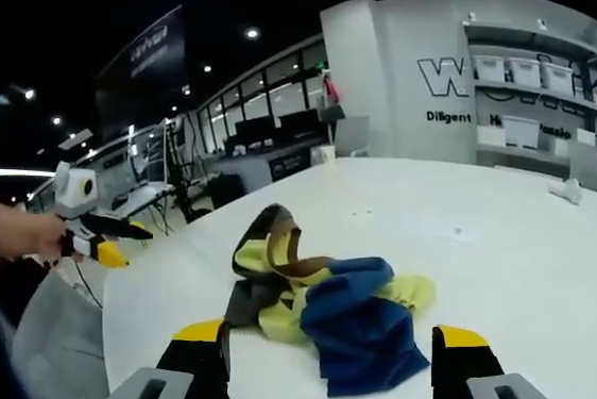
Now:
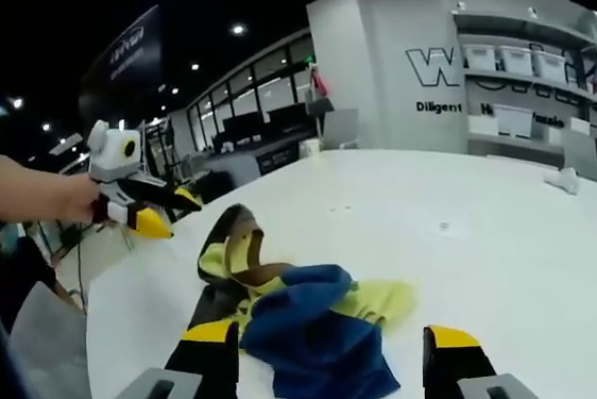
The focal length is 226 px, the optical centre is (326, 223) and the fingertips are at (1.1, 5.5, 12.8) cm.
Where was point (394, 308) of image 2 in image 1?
[419, 299]
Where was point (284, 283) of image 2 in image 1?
[331, 273]
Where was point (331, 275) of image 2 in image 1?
[375, 266]
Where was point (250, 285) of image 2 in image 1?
[294, 277]
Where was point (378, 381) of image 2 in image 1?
[411, 360]
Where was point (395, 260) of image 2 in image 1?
[415, 260]
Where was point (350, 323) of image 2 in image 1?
[388, 308]
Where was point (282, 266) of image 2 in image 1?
[324, 259]
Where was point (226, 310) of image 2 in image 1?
[267, 302]
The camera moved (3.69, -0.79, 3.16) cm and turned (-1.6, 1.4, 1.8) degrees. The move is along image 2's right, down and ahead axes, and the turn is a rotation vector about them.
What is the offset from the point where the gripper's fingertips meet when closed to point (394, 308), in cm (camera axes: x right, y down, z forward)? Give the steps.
In image 1: (419, 299)
Lens distortion: too large to triangulate
Estimated depth ≈ 20.5 cm
Right of the camera ≈ 6.7 cm
Down from the camera ≈ 8.3 cm
Offset = (right, down, depth) − fingertips = (6.7, 8.3, 20.5) − (1.1, 5.5, 12.8) = (5.6, 2.8, 7.7) cm
Between the fingers? no
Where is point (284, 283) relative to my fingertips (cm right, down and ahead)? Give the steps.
In image 1: (331, 273)
Lens distortion: small
Corrected for the turn = (331, 273) rotated by (1.6, -1.4, -1.8) degrees = (327, 266)
Disparity in x = 327 − 284 = 43 px
Pixels from centre = 327 − 326 = 1 px
Depth = (focal length × move right − pixels from centre × move ahead) ÷ disparity = (226 × 3.69 − 1 × 3.16) ÷ 43 = (833.94 − 3.16) ÷ 43 = 830.78 ÷ 43 = 19.3 cm
Right of the camera ≈ -3.8 cm
Down from the camera ≈ 5.3 cm
Offset = (right, down, depth) − fingertips = (-3.8, 5.3, 19.3) − (1.1, 5.5, 12.8) = (-4.9, -0.2, 6.5) cm
Between the fingers? no
